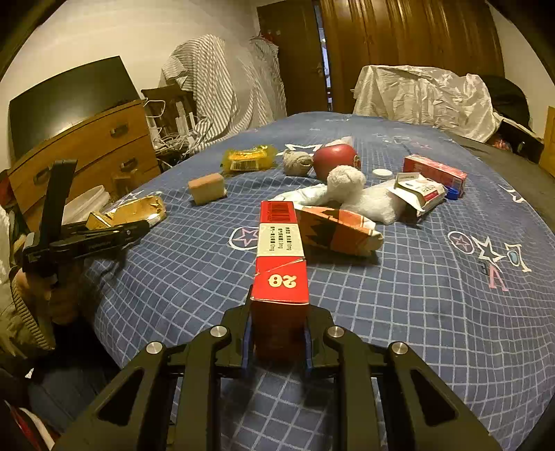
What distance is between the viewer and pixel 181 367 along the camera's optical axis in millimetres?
63

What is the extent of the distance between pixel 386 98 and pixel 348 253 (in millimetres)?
1510

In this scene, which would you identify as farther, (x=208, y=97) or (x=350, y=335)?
(x=208, y=97)

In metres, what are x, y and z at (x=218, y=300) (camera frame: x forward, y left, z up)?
(0.146, 0.043, -0.046)

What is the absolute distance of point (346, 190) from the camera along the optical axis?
224 millimetres

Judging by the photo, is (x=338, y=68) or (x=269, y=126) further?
(x=338, y=68)

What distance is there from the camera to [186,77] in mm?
1194

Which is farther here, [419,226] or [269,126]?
[269,126]

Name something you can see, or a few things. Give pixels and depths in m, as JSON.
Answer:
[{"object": "red box", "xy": [435, 171], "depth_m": 0.288}, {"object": "white cap", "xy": [381, 173], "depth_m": 0.328}, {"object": "white torn pack", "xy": [422, 190], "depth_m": 0.214}, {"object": "orange torn pack", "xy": [338, 228], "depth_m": 0.159}]

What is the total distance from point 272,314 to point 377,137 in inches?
26.64

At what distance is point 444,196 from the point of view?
23.9 cm

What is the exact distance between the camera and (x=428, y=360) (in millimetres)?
90

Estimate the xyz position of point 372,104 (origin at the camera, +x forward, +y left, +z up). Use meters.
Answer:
(1.157, -0.657, 0.920)

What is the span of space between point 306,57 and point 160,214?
2569mm

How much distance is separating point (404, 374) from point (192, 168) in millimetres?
511

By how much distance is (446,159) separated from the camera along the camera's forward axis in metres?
0.416

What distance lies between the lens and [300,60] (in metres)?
1.823

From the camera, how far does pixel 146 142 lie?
87.6cm
